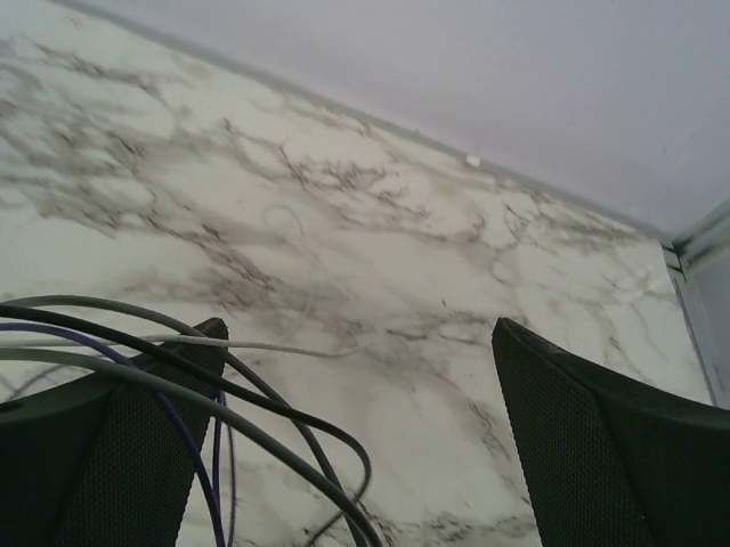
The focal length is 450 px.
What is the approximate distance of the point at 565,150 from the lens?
19.03 inches

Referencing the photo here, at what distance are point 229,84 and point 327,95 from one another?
10.0 centimetres

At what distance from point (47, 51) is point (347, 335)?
342mm

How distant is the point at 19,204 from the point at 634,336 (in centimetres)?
48.1

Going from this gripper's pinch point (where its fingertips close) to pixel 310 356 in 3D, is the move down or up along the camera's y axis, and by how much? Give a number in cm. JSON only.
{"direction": "down", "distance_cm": 3.4}

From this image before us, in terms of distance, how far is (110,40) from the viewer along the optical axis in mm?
398

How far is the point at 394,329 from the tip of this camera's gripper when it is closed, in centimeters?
17.2

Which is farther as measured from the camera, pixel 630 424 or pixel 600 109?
pixel 600 109

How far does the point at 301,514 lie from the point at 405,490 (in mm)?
61

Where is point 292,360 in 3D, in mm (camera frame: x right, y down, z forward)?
(-47, 53, 281)

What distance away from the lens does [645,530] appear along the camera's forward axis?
0.07 m

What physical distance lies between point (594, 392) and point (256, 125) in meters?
0.37

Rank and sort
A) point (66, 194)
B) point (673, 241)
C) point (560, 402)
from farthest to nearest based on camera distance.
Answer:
point (673, 241), point (66, 194), point (560, 402)

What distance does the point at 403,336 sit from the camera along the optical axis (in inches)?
12.48

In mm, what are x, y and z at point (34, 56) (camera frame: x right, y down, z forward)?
(-269, -177, 358)

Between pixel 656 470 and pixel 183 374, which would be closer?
pixel 656 470

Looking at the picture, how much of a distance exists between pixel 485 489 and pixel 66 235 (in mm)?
306

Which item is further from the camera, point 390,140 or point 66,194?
point 390,140

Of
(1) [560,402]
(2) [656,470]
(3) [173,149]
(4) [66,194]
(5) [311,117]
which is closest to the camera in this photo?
(2) [656,470]

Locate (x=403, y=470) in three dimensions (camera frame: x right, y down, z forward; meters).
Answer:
(0.021, 0.115, 0.264)

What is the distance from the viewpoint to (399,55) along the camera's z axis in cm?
43.5

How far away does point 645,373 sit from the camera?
0.37 m

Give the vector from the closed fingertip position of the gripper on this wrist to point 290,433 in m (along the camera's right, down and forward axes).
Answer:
(-0.038, 0.072, 0.107)

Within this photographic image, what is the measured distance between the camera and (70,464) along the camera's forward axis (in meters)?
0.07

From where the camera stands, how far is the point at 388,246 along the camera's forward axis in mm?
360

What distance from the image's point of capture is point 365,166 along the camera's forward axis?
0.41m

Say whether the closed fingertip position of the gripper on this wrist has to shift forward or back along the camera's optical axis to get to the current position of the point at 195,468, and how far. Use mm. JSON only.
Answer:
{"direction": "back", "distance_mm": 24}
